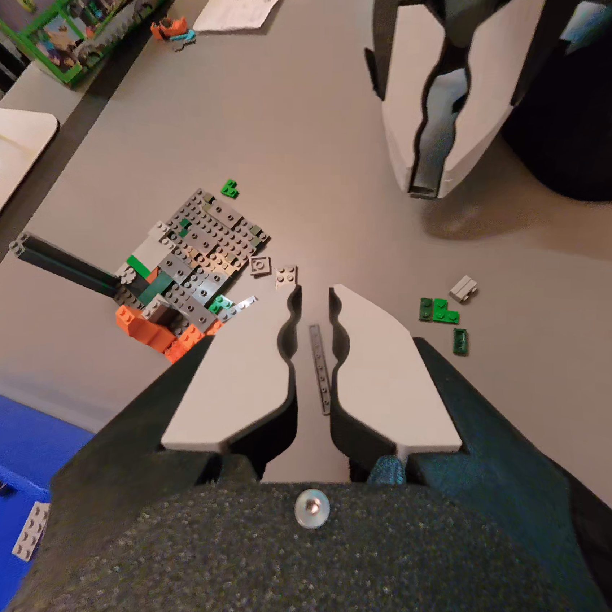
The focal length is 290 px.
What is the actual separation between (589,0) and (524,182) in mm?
123

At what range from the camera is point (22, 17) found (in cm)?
33.9

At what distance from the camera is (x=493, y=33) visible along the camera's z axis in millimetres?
140

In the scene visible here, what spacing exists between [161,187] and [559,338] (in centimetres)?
36.0

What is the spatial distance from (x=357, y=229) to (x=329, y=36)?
243 mm

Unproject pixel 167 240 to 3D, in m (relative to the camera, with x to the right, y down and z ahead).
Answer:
(-0.124, -0.060, 0.269)

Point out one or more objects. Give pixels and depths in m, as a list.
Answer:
- small light grey four-stud plate (286,275): 0.235 m
- pale grey grooved brick (463,288): 0.195 m
- thin dark grey studded strip (319,368): 0.206 m
- long dark beam (65,263): 0.228 m
- small grey square tile (260,265): 0.244 m

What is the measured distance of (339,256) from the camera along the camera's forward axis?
0.233 metres

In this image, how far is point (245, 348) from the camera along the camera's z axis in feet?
0.293

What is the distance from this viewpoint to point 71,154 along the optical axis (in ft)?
1.158

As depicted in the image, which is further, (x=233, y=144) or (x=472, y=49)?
(x=233, y=144)

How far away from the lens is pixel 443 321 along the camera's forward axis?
0.642 feet

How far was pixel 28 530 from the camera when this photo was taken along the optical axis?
216mm

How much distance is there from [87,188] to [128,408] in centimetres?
35.4

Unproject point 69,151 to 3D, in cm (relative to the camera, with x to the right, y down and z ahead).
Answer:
(-27.7, -18.2, 35.6)

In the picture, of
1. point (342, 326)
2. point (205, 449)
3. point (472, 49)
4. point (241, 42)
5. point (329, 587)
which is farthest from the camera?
point (241, 42)

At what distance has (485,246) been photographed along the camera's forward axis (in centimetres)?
20.7

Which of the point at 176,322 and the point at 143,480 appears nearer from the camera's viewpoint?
the point at 143,480
